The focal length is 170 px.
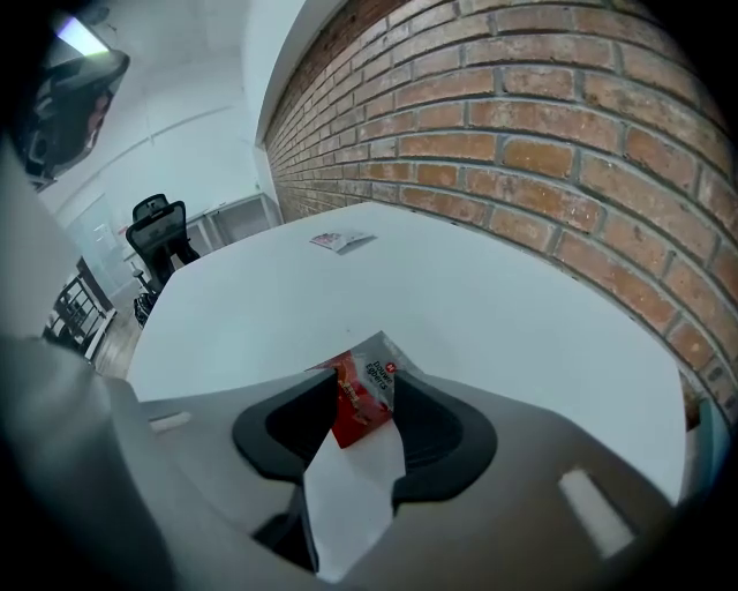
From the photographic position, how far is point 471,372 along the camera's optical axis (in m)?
0.11

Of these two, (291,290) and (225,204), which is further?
(225,204)

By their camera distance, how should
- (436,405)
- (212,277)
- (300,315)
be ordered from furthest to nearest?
1. (212,277)
2. (300,315)
3. (436,405)

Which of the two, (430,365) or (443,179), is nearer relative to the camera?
(430,365)

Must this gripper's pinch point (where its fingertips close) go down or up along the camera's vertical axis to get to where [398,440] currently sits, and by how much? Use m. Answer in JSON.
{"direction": "down", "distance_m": 0.039}

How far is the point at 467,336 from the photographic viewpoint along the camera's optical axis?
5.35 inches

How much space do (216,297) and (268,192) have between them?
2.67 meters

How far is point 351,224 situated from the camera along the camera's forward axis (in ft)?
1.18

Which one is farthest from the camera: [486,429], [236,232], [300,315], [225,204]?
[236,232]

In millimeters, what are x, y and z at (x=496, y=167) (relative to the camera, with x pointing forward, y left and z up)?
(209, -209, 198)

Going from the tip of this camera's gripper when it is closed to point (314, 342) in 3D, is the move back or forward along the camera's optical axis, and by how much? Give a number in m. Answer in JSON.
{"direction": "forward", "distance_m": 0.039}

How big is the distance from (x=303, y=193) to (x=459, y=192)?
111.7 centimetres

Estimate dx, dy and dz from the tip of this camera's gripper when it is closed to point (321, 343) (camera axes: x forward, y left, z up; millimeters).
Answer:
(38, 33, 7)

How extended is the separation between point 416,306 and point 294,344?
121 millimetres

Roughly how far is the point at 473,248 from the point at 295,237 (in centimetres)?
33.0

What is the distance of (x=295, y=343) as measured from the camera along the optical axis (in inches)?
5.73

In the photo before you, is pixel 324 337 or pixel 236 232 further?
pixel 236 232

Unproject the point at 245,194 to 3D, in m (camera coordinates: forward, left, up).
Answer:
(1.990, 1.744, 1.362)

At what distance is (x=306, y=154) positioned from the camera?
788 mm

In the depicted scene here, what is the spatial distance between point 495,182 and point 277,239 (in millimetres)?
425

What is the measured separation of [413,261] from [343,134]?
1.890 ft

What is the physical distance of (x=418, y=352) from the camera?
0.429 ft

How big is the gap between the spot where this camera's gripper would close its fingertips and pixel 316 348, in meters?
0.05

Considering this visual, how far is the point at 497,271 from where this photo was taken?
19.9 cm

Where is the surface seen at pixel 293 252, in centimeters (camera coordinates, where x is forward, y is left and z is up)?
(28.1, 12.7, 6.5)

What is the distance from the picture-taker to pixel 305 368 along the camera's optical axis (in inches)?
4.99

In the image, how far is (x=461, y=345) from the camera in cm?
13.0
